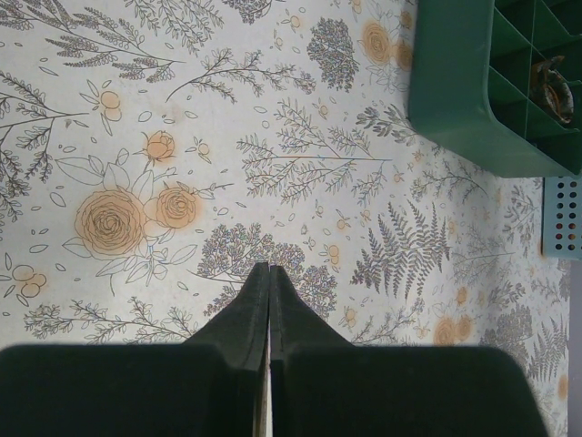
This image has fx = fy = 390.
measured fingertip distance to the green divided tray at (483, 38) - 302 millimeters
